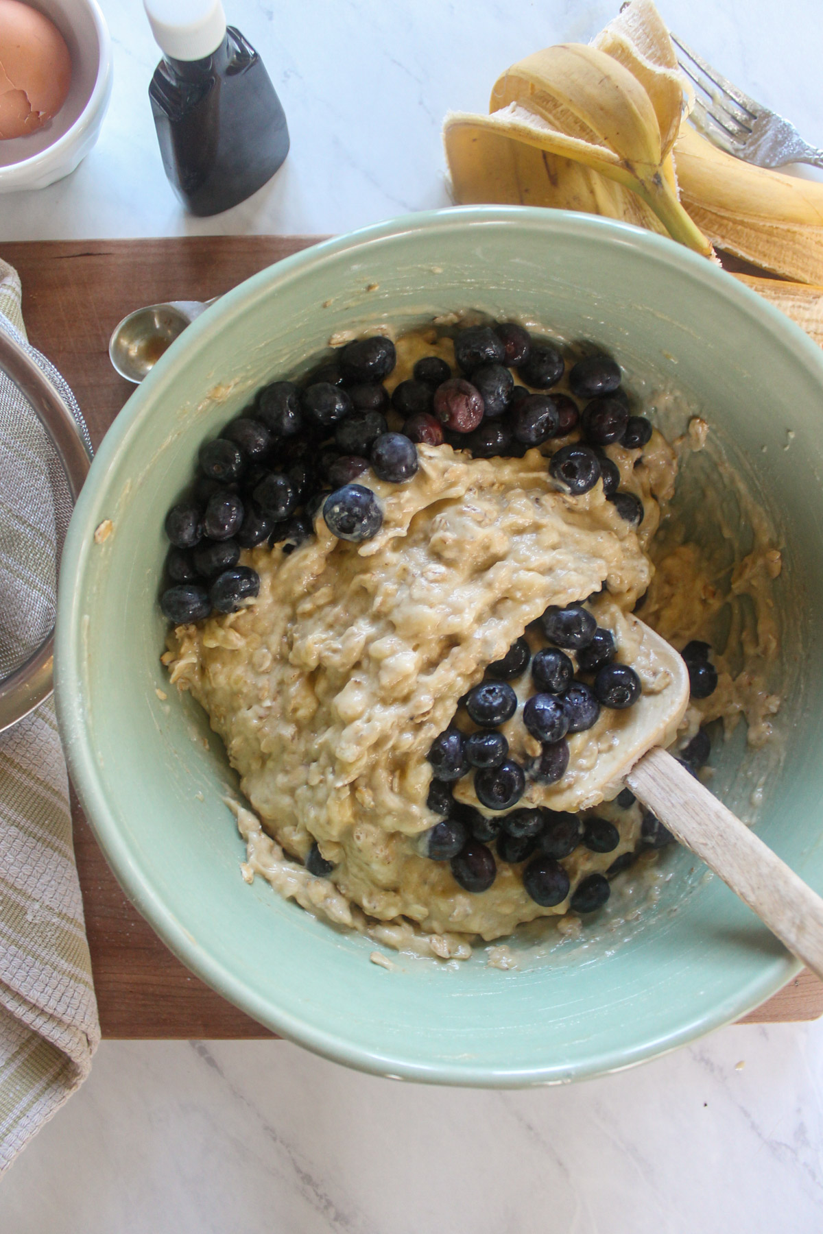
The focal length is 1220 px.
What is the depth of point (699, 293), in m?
0.300
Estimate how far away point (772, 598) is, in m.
0.341
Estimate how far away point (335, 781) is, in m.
0.313
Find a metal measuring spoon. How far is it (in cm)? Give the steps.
Location: (149, 334)
Edges: (114, 365), (216, 296)
Size in the image = √((216 − 114)² + (365 − 296)²) = 123 px
True size ≈ 3.7 cm
Distance from the camera = focal length × true size ÷ size in the image = 1220 × 3.7 ÷ 123 = 36.7 cm
